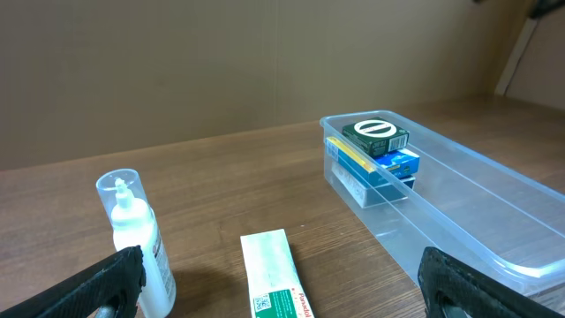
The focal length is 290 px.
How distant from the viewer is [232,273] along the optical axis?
30.6cm

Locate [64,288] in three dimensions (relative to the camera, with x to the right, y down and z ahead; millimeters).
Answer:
(-50, 29, 65)

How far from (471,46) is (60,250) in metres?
1.009

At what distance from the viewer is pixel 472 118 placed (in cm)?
71.5

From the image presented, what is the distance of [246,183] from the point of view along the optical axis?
18.18 inches

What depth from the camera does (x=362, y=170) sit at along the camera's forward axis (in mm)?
349

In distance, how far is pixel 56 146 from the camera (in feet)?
1.667

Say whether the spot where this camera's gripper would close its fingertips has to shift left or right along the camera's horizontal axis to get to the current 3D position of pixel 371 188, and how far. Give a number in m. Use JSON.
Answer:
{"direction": "right", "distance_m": 0.103}

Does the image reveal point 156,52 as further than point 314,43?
No

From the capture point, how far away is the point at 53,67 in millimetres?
454

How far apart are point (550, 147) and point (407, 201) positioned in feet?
1.693

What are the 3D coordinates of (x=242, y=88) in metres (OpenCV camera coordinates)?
(-0.086, -0.147, 0.595)

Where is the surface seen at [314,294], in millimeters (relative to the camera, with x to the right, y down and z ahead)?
(31, 133, 283)

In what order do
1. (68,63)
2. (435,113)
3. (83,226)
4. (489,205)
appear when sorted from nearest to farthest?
1. (489,205)
2. (83,226)
3. (68,63)
4. (435,113)

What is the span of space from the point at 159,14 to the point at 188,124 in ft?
0.665

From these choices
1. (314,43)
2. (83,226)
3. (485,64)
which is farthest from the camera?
(485,64)

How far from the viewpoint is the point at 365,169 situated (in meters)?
0.341

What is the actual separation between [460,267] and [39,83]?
60.2 cm

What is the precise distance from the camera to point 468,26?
75.7 centimetres

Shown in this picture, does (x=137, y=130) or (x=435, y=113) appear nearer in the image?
(x=137, y=130)

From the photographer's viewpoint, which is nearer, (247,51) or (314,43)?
(247,51)

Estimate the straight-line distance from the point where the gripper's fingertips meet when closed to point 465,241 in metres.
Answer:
0.184

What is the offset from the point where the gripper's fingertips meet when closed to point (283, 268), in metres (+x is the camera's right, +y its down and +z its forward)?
(0.001, 0.071, 0.181)

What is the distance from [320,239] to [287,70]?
1.294 feet

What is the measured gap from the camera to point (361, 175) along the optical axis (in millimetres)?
353

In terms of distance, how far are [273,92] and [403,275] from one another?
447 millimetres

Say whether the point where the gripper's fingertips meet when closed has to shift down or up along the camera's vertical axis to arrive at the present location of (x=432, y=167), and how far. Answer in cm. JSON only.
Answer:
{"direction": "up", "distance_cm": 2.3}
